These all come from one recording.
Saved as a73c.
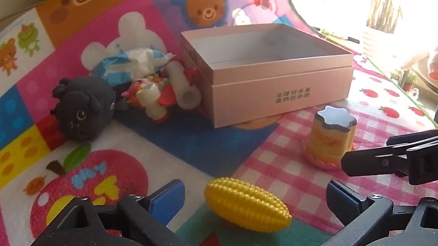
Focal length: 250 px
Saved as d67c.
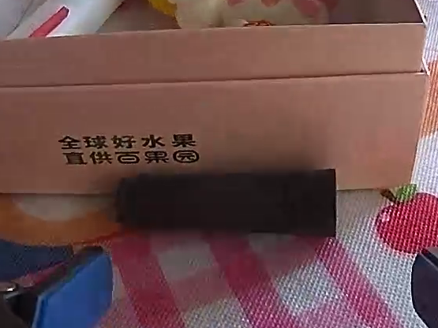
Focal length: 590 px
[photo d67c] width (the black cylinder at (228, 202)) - 20 millimeters
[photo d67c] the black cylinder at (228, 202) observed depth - 193 millimeters
